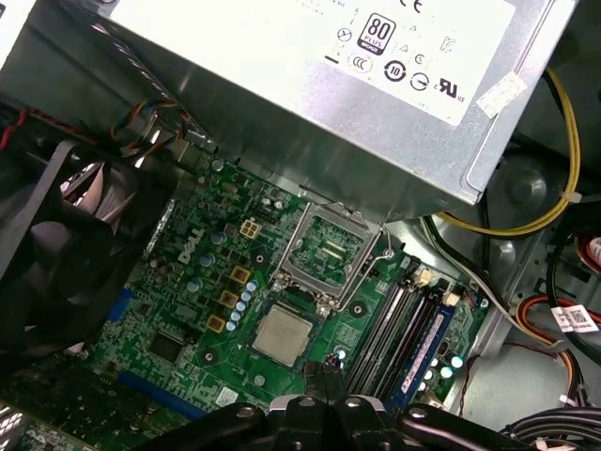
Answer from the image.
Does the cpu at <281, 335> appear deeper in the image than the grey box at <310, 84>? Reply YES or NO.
YES.

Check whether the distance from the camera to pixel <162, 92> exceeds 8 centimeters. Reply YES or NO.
YES.

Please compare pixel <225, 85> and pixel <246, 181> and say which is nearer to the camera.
pixel <225, 85>

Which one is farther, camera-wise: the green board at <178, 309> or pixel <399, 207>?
green board at <178, 309>

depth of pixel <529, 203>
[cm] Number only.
26.5

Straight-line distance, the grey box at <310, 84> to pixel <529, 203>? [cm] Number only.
22.2

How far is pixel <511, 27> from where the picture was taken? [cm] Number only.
11.5

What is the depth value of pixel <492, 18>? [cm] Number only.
11.5

